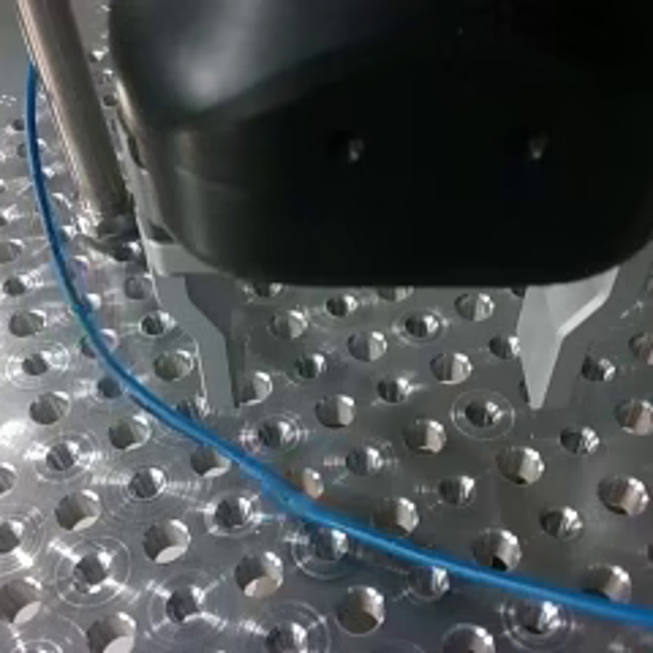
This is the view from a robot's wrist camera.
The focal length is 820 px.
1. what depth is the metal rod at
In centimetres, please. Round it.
18 centimeters
